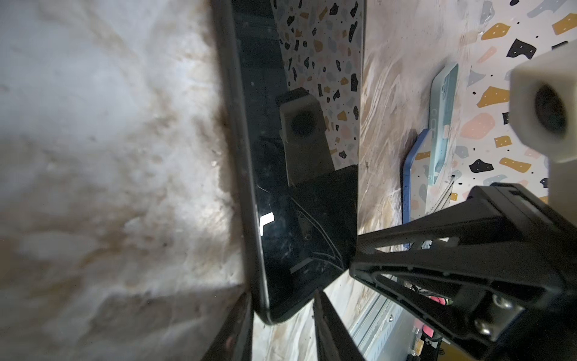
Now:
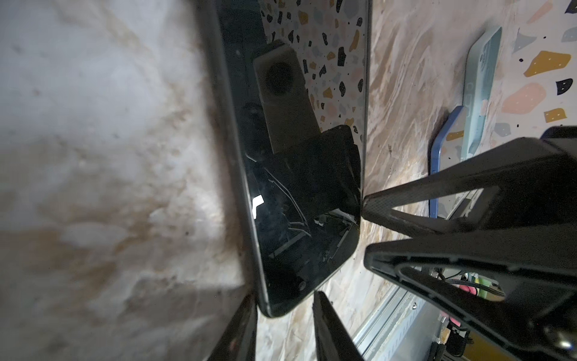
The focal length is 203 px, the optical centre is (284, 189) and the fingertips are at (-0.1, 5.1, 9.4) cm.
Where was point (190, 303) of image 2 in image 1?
[164, 322]
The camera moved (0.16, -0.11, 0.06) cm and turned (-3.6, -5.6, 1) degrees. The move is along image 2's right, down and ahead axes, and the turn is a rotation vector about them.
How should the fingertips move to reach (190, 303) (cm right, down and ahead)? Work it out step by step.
In image 1: (164, 322)
Lens distortion: small
Corrected for the turn = (164, 322) rotated by (3.6, 5.6, -1) degrees = (195, 300)
Parallax in x = 195 − 190 = 5 px, too small to triangulate
Depth ≈ 7.7 cm
Right of the camera ≈ -3.6 cm
Down from the camera ≈ 4.0 cm
From the fingertips = (right, down, depth) − fingertips = (-3.6, 4.0, 7.7) − (-0.1, 5.1, 9.4) = (-3.5, -1.1, -1.7) cm
Would the fingertips close on that exact spot? maybe
